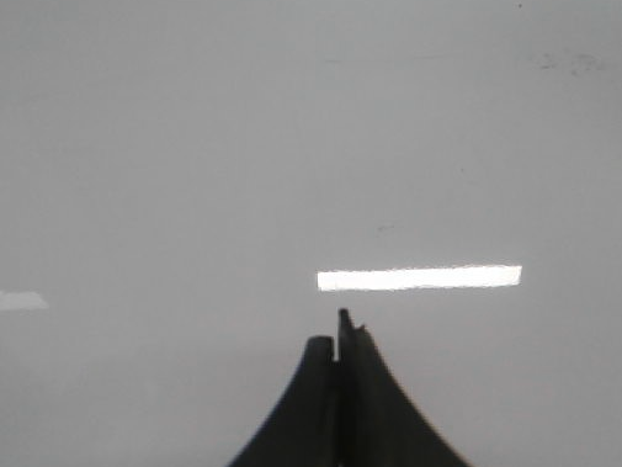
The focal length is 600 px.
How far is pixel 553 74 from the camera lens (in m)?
0.335

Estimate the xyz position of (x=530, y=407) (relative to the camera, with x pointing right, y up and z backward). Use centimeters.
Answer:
(11.2, -8.9, -31.2)

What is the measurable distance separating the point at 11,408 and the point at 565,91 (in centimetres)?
35.0

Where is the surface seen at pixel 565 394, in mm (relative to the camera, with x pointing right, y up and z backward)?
(130, -82, -310)

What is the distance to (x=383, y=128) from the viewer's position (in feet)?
1.111

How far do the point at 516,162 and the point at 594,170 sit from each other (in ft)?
0.135

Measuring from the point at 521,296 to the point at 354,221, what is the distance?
9.7 cm

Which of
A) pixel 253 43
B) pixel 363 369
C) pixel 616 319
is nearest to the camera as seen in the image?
pixel 363 369

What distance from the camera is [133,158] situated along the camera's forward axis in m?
0.350

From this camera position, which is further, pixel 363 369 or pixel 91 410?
pixel 91 410

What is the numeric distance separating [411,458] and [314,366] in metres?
0.029

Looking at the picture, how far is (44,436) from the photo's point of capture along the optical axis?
1.104 feet

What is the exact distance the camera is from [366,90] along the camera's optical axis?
0.342 metres

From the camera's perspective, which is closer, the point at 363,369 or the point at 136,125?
the point at 363,369

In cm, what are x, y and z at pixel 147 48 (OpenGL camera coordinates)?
(-9.6, 10.8, -35.7)

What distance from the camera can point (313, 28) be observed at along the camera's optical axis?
35.0cm

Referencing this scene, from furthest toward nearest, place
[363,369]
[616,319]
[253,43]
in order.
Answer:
[253,43], [616,319], [363,369]

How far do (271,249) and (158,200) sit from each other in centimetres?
7.1

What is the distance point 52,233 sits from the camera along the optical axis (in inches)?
13.77

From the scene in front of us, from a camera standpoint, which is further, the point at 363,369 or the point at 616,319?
the point at 616,319

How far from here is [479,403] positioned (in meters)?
0.316

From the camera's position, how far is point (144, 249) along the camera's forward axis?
13.50 inches

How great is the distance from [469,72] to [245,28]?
5.19 inches
